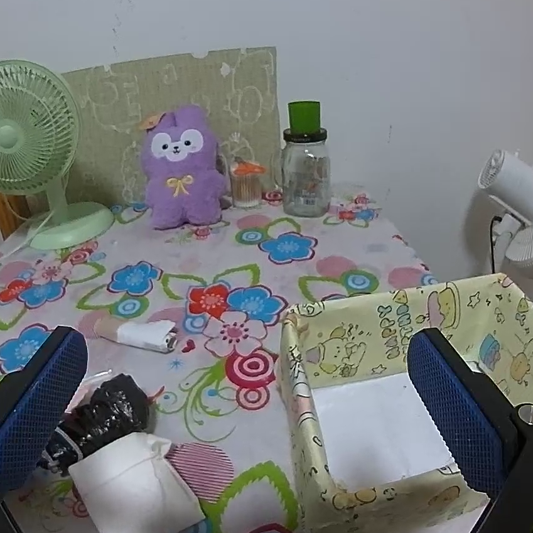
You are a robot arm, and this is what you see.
The purple plush toy at (188, 185) has a width of five inches.
Measured in 3D, the distance from the yellow cartoon fabric box at (355, 338) to the green desk fan at (17, 112) is twenty-one inches.
The real-world distance between the white pouch at (135, 497) and the purple plush toy at (188, 185) is approximately nineteen inches.
